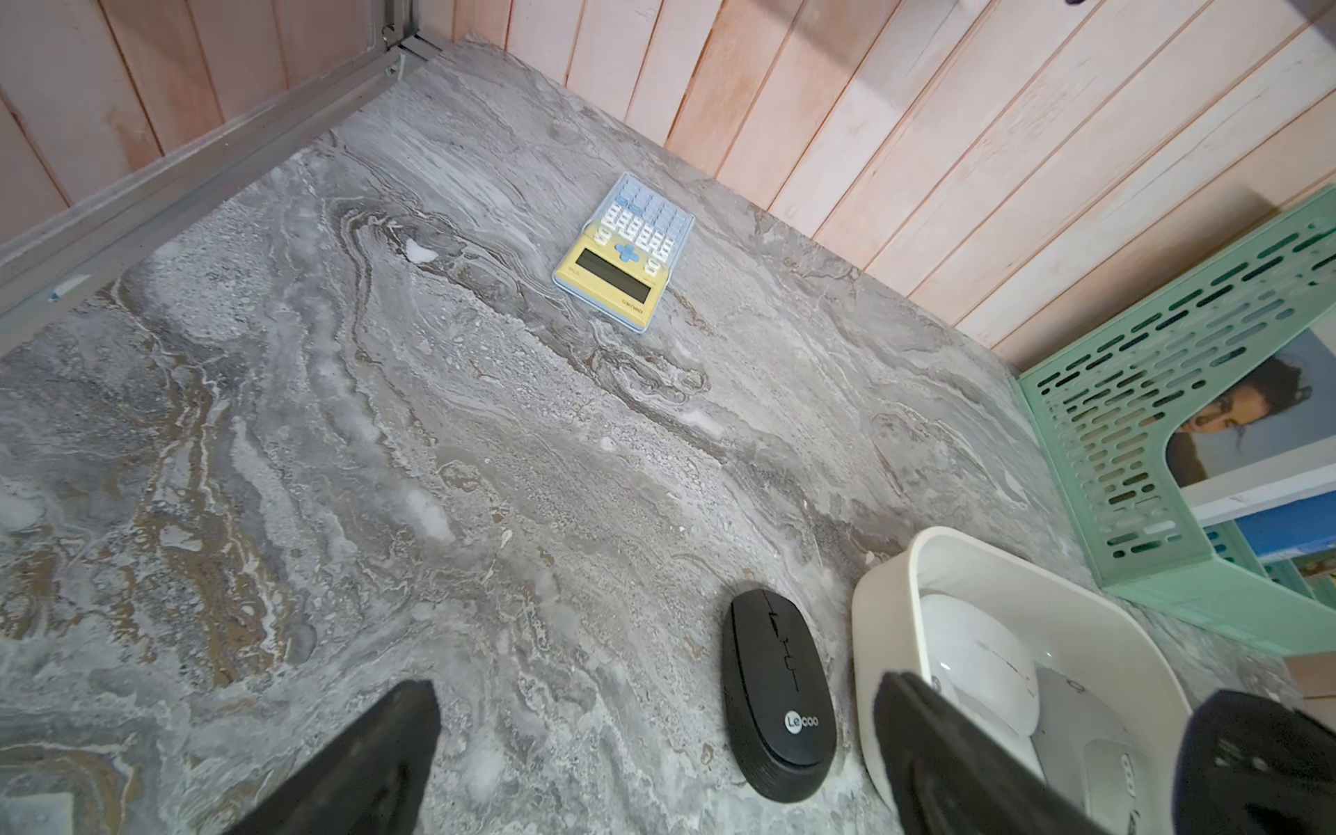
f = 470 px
gripper opening for the black mouse located at column 777, row 694: 5.8 cm
farthest of the black mouse located at column 777, row 694 and the box located at column 881, row 600: The box
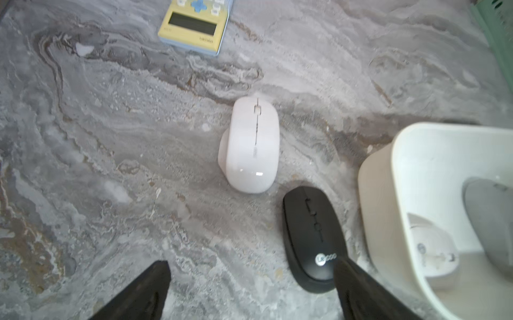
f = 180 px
gripper opening for the oval white mouse located at column 252, row 144: 7.1 cm
